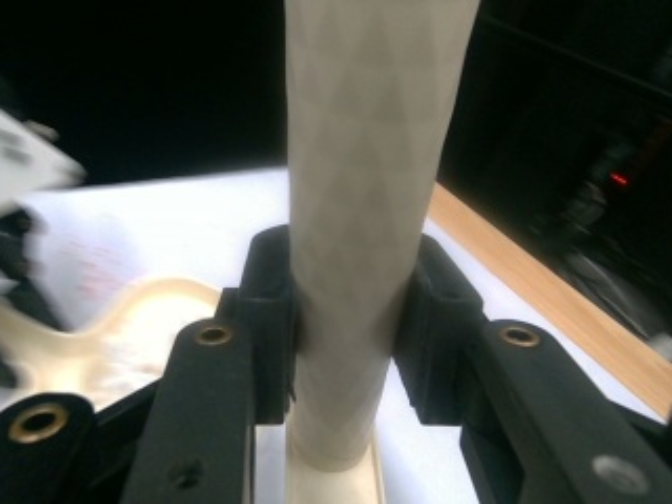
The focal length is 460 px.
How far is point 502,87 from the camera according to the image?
4.109ft

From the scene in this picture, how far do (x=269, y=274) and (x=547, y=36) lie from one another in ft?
4.434

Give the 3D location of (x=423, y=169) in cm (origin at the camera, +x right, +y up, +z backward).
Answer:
(1.3, 1.3, -7.0)

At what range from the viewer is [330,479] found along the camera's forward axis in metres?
0.144

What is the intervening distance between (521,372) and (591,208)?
6.096 ft

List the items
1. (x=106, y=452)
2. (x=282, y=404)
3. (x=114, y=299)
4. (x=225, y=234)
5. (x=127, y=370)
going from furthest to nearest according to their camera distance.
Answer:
1. (x=225, y=234)
2. (x=114, y=299)
3. (x=127, y=370)
4. (x=282, y=404)
5. (x=106, y=452)

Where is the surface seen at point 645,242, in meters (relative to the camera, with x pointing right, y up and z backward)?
(1.095, 0.033, -1.693)

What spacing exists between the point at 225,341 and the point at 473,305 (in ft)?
0.136

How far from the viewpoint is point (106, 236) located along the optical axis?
322mm

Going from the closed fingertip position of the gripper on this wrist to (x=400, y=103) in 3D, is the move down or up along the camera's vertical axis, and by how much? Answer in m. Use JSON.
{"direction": "up", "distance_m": 0.026}

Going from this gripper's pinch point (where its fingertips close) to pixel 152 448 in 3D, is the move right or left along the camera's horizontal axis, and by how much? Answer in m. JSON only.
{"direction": "left", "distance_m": 0.021}

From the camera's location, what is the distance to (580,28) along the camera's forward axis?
3.847 ft

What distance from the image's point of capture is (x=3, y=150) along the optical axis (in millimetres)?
154

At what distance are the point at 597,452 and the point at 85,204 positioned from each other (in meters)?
0.373

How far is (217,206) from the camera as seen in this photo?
1.264 feet

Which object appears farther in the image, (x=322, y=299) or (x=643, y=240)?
(x=643, y=240)

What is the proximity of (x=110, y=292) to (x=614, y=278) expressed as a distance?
1.920m

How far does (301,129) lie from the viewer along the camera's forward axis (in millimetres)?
68

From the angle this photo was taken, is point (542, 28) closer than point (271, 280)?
No

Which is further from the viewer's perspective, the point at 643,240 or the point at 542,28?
the point at 643,240

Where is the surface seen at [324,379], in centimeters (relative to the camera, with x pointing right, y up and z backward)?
(-0.3, -2.7, -9.9)

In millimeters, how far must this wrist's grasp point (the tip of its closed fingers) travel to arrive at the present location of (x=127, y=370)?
186

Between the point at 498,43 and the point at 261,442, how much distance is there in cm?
122.6

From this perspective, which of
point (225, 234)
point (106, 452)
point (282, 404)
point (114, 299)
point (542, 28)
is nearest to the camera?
point (106, 452)

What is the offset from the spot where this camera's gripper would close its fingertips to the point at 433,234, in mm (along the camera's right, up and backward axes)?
(89, 23, -318)

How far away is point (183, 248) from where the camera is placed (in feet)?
1.089

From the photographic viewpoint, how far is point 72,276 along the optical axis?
0.284m
